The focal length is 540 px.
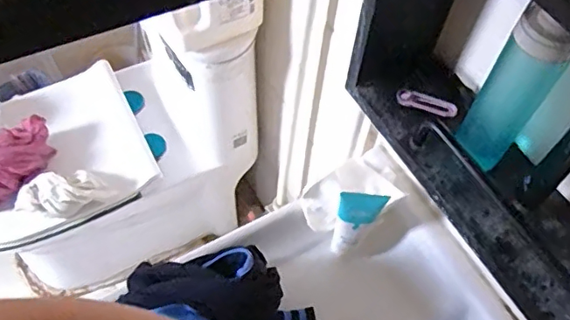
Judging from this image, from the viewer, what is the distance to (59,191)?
1062 millimetres

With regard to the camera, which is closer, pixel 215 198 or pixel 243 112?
pixel 243 112

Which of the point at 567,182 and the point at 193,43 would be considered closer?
the point at 567,182

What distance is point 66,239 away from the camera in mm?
1183

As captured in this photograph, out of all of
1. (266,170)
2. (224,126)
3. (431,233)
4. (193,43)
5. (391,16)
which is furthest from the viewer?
(266,170)

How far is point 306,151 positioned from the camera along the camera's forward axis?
1065 millimetres

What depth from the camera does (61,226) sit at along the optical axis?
111.6 centimetres

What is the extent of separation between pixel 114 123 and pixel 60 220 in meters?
0.270

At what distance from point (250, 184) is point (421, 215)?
68.0 centimetres

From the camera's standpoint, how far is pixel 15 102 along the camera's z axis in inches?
48.79

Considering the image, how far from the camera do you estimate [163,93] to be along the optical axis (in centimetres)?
128.7

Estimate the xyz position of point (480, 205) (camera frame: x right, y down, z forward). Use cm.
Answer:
(17.2, 4.0, 47.8)

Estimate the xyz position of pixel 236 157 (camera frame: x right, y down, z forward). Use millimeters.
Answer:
(-110, -5, 1230)

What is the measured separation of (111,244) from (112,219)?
0.354ft

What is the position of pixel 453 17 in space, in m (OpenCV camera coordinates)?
(0.160, -0.136, 0.516)

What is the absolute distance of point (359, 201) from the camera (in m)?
0.658

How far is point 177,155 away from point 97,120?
209 mm

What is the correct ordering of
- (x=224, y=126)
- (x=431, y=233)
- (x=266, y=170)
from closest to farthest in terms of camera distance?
(x=431, y=233)
(x=224, y=126)
(x=266, y=170)

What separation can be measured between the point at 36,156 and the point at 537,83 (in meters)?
1.017

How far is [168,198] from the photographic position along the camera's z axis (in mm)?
1250

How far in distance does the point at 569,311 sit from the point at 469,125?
171 millimetres

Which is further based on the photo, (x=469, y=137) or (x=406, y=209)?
(x=406, y=209)

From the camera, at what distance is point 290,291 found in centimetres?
75.1
